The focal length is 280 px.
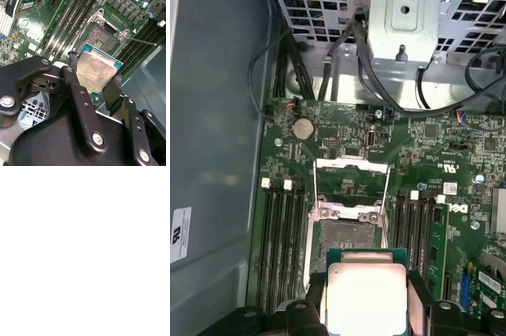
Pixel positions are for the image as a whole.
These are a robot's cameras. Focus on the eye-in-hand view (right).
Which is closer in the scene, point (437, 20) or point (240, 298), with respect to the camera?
point (437, 20)

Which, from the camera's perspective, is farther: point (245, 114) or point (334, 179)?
point (334, 179)

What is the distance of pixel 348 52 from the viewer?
286 millimetres

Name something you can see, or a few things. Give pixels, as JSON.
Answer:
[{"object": "thin grey metal cpu cover", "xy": [352, 164]}]

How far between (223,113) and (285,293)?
0.172 meters

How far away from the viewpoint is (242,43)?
22.1 centimetres

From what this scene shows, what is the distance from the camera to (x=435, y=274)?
235mm

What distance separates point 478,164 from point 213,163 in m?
0.230

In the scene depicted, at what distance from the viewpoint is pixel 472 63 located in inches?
11.10

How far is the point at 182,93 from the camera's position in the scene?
0.495 feet

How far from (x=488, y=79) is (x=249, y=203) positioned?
0.269 meters

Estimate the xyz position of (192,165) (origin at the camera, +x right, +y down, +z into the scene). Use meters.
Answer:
(-0.086, -0.001, 0.168)

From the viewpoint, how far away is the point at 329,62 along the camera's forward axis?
0.945 feet

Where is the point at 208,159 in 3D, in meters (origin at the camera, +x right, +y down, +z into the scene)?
(-0.085, -0.005, 0.186)

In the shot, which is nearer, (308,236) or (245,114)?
(245,114)

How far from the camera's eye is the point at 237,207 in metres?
0.235

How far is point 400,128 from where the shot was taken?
0.267m

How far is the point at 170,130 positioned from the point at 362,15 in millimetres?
159
